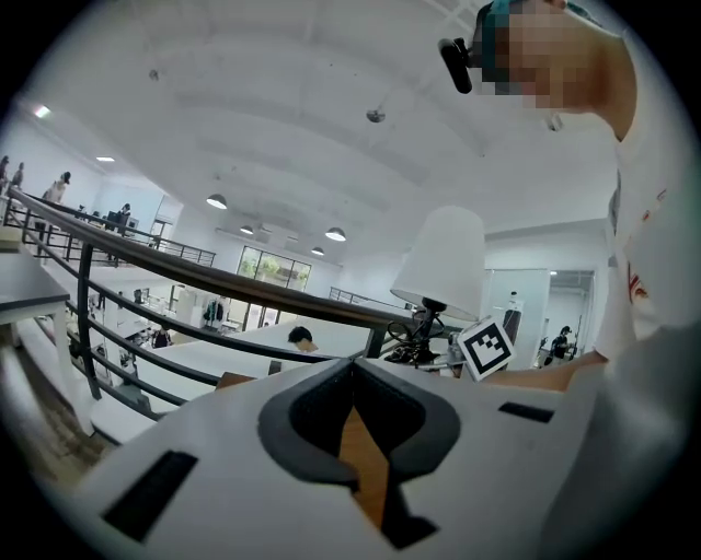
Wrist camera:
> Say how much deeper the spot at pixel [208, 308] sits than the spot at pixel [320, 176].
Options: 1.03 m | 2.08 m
2.08 m
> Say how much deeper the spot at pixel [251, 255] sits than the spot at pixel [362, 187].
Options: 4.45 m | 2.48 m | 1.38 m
2.48 m
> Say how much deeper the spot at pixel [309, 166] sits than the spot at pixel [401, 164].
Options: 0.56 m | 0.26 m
0.56 m
